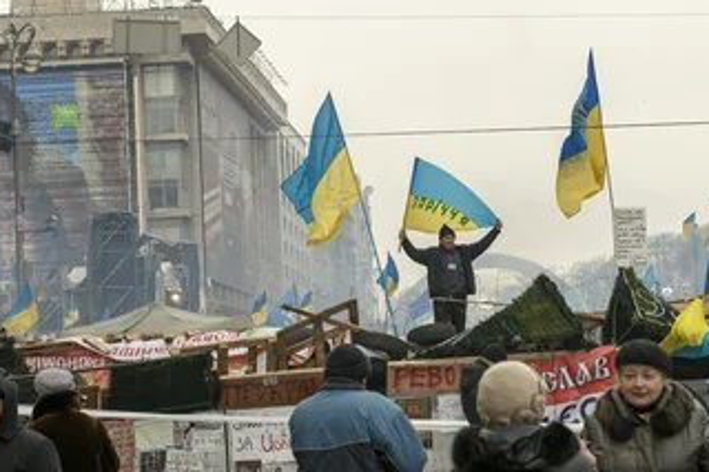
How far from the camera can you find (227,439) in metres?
18.1

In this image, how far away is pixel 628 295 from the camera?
19563 mm

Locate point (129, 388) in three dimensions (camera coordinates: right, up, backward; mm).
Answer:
(-2024, -1376, -17947)

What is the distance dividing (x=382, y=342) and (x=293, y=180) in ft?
31.3

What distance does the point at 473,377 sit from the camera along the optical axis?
39.9 feet

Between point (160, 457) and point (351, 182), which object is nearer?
point (160, 457)

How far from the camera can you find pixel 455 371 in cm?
1784

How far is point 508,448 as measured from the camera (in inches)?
233

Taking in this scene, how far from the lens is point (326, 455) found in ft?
25.9

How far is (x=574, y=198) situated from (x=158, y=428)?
346 inches

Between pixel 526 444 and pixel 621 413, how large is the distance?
40.3 inches

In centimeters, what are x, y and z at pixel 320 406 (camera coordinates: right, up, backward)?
(-14, -69, -798)

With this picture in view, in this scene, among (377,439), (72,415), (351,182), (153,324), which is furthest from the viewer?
(153,324)

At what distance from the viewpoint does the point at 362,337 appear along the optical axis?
18817 mm

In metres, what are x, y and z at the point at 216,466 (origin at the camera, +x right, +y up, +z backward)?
(-1.25, -2.09, -18.03)

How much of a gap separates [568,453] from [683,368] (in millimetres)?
13660

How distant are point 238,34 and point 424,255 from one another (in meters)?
31.5

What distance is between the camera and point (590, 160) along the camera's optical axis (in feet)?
82.2

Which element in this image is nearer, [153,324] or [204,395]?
[204,395]

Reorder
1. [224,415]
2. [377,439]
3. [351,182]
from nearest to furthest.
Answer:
[377,439] < [224,415] < [351,182]

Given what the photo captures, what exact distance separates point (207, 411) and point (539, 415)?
11988mm

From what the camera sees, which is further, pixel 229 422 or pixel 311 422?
pixel 229 422

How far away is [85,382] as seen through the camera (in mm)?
18014
